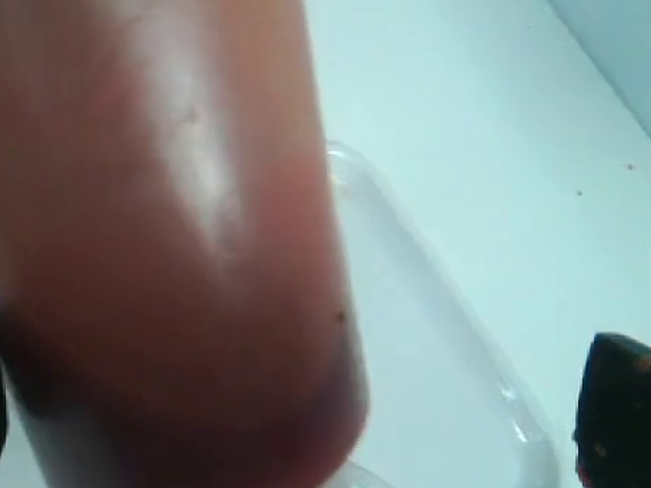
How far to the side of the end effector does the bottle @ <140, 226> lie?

0.020 m left

